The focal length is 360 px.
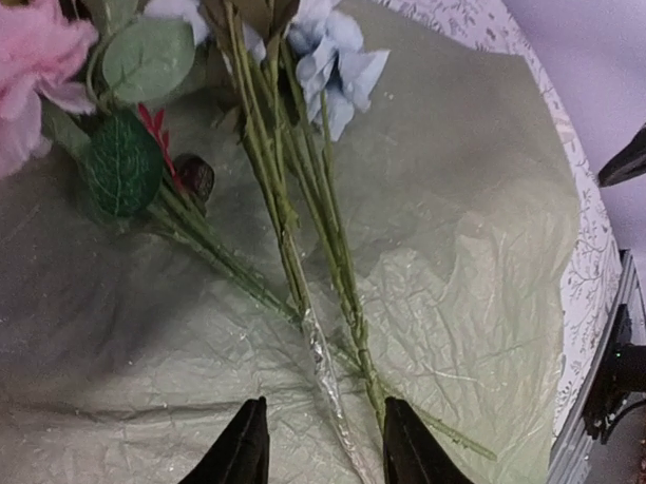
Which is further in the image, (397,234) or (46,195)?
(397,234)

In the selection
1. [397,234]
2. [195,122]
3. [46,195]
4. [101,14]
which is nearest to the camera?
[101,14]

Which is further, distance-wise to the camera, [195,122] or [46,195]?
[195,122]

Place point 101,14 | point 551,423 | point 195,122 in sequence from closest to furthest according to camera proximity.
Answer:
point 101,14
point 195,122
point 551,423

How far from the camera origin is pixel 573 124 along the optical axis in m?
0.40

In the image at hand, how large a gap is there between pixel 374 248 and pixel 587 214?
347 mm

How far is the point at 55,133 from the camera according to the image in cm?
10.1

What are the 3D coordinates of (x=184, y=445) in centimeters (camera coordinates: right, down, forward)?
(-6.1, 9.0, 13.4)

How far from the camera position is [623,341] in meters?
0.37

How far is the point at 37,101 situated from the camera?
8.6cm

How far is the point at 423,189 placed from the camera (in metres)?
0.20

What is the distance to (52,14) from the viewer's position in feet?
0.27

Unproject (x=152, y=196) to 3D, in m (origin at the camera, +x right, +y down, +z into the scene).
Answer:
(-0.065, -0.017, 0.126)

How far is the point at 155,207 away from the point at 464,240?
0.17 meters

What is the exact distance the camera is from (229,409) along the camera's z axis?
149 millimetres

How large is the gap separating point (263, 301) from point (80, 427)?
0.10m

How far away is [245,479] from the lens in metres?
0.07

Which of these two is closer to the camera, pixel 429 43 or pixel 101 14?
pixel 101 14

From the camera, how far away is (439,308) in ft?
0.66

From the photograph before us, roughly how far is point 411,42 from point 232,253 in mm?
196

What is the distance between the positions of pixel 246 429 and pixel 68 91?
11.9cm

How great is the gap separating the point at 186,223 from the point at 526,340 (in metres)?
0.25

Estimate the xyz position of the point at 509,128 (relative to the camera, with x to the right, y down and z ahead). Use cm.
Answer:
(14.0, -8.5, 23.6)
